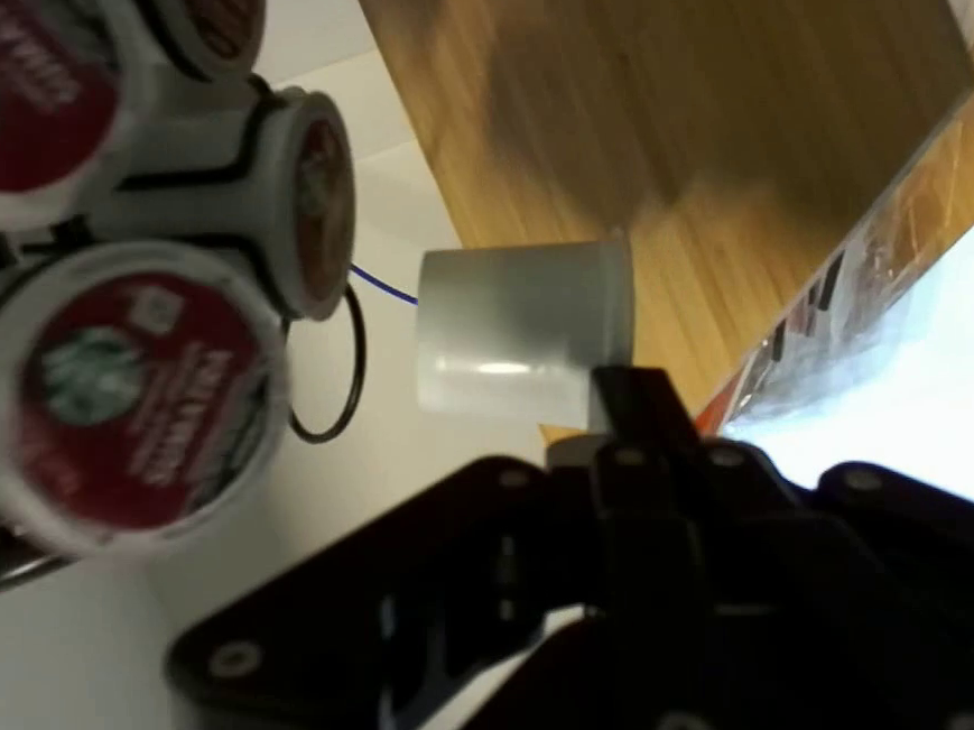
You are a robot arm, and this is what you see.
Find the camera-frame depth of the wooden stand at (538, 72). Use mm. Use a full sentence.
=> From the lens, the wooden stand at (538, 72) is about 257 millimetres away.
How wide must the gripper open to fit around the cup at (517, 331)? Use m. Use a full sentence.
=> The width of the cup at (517, 331) is 0.048 metres.
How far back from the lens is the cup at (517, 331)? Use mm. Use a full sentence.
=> The cup at (517, 331) lies at roughly 177 millimetres from the camera.
